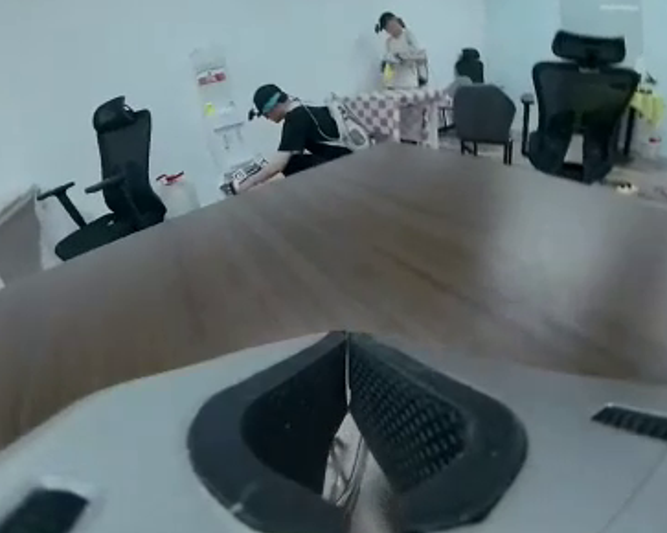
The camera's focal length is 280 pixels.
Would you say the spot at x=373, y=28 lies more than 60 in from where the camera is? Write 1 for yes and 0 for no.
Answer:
1
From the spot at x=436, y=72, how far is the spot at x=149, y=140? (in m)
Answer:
3.320 m
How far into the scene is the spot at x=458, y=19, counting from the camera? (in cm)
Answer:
260.3 cm
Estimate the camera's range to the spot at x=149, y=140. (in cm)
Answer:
122.9 cm
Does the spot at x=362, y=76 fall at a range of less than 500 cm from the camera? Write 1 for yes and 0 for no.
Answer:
1
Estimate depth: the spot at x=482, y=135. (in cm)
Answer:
157.3 cm
